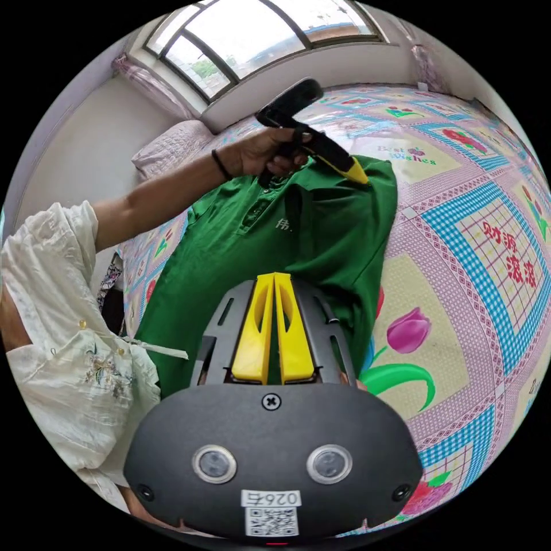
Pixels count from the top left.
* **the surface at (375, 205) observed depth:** 8 in
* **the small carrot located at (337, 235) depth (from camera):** Small carrot not found
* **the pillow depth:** 53 in
